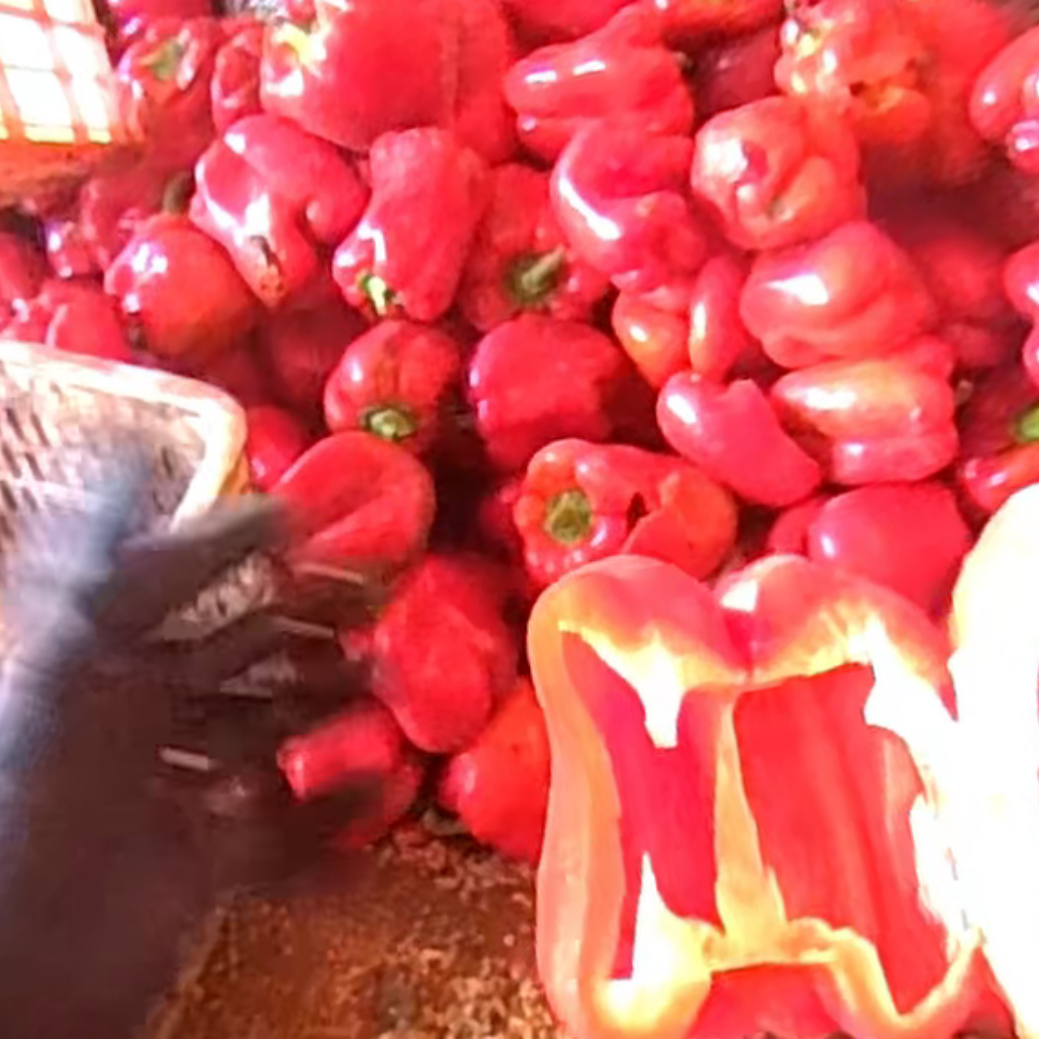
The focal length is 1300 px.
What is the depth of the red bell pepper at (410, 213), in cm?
79.4
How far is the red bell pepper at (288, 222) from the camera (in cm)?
82.2
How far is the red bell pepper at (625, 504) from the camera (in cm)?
75.1
